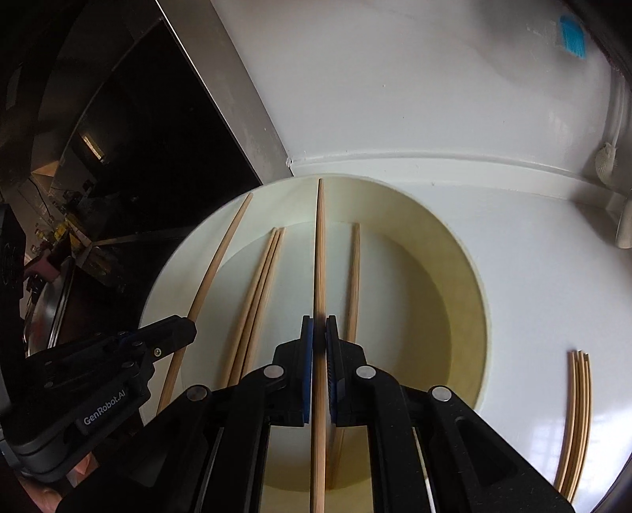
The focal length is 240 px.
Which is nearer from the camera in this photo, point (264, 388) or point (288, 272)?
point (264, 388)

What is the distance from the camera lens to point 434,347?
15.9 cm

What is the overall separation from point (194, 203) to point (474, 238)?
360 millimetres

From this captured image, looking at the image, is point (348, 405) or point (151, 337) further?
point (151, 337)

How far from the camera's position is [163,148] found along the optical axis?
0.223m

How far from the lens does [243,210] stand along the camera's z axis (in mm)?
234

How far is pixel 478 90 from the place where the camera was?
0.159 m

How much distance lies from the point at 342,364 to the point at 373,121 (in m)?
0.263

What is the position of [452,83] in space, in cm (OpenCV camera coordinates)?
(14.0, -19.1, 16.5)

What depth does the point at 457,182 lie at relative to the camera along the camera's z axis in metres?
0.259

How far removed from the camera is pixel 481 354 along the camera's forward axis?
0.103 metres

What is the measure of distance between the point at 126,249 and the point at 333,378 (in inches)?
23.93

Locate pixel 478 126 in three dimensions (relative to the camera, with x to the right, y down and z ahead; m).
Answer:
(0.185, -0.162, 0.195)

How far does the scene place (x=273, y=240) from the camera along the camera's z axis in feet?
0.831

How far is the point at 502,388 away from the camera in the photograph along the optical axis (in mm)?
140

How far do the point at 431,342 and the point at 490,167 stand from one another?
9.05 inches

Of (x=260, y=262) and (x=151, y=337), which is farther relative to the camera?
(x=260, y=262)
